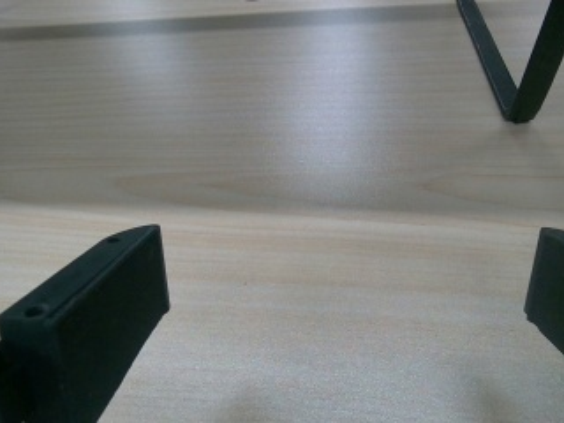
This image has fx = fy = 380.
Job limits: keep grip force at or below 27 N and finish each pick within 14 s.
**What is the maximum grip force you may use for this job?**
27 N

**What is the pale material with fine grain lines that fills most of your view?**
A light wood-grain surface

**What distance is the spot at (540, 73) from the camera at? [centimeters]**
About 21 centimetres.

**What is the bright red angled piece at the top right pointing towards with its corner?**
The angled piece is black, not red, and its corner points down towards the lower part of the view.

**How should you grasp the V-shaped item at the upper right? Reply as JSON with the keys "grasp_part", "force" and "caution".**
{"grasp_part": "one of the straight arms", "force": "gentle but firm", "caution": "part of it is out of view, so look at the whole item before closing the jaws"}

